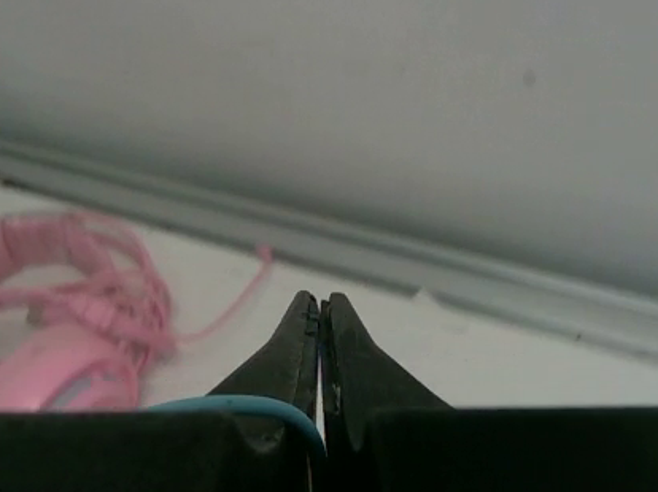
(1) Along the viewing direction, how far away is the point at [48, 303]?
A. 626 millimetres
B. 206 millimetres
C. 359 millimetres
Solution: C. 359 millimetres
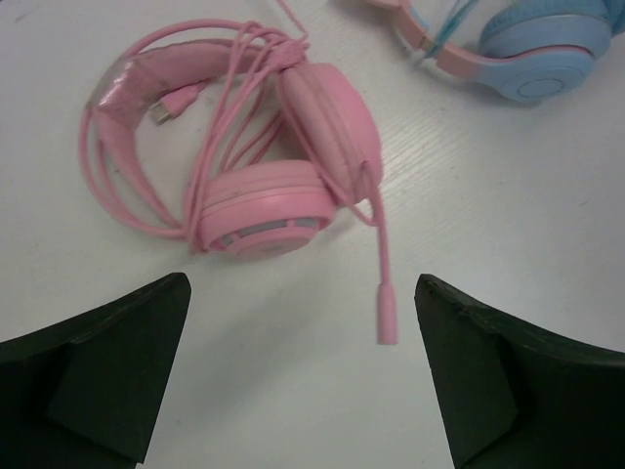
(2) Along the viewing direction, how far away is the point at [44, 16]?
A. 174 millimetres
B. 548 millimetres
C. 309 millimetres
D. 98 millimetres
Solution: C. 309 millimetres
